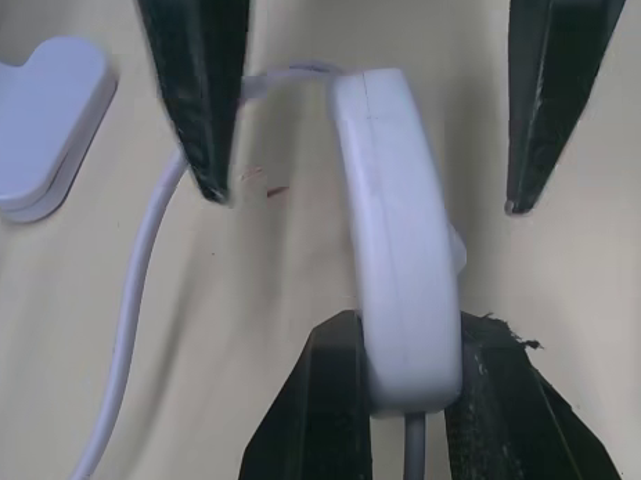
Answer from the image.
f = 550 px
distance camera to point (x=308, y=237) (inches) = 6.4
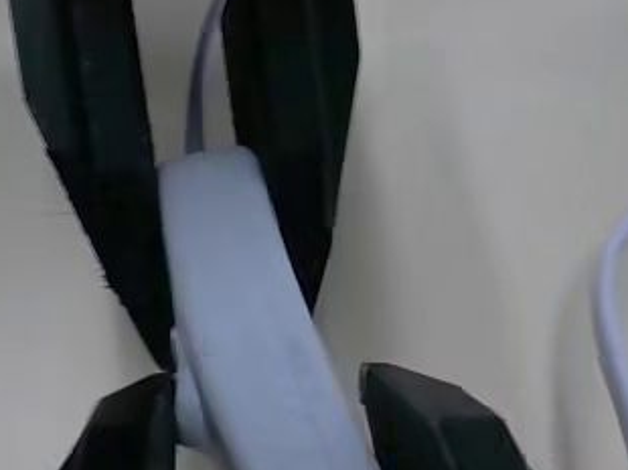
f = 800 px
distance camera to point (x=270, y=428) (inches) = 3.2
